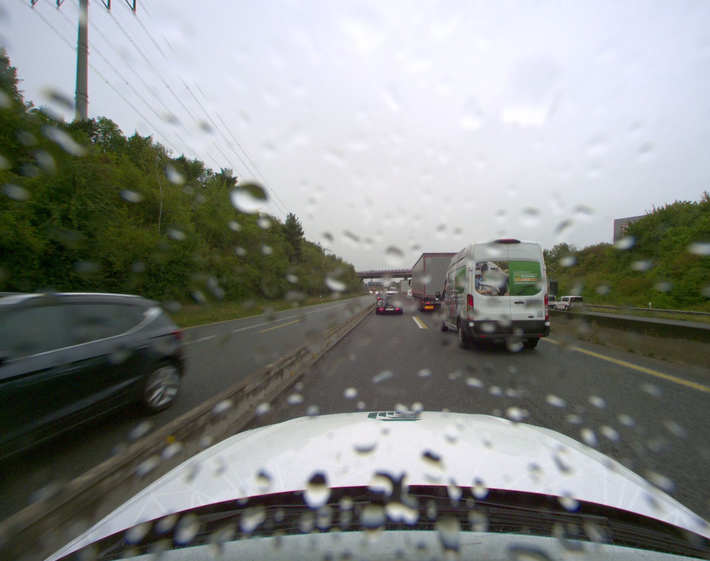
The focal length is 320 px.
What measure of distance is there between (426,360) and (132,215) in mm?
24185

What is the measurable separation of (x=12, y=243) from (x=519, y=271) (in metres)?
15.5

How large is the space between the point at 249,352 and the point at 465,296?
5.56 metres

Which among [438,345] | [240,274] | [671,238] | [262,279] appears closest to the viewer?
[438,345]

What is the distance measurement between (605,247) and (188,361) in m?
70.9

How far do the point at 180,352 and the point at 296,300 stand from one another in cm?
3533

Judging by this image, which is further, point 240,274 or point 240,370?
point 240,274

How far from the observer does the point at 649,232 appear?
41982 mm

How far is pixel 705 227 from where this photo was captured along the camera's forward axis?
3035cm

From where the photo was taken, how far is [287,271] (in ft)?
132

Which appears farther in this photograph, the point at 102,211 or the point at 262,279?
the point at 262,279

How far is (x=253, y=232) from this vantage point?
3638cm

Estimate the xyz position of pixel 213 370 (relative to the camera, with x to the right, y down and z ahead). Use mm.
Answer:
(-2327, 1491, 5645)

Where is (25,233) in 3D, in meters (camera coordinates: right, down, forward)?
(-10.40, -1.45, 11.59)

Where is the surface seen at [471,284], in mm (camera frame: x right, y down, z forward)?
(2782, 104, 7394)

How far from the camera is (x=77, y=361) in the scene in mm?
3399

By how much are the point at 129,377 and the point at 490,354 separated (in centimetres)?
656

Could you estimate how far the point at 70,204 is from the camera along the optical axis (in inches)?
543

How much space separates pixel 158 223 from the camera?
24939mm

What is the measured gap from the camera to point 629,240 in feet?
146

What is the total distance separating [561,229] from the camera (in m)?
16.3

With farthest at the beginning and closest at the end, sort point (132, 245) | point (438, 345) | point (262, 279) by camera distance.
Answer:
point (262, 279), point (132, 245), point (438, 345)

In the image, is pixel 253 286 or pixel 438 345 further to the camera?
pixel 253 286
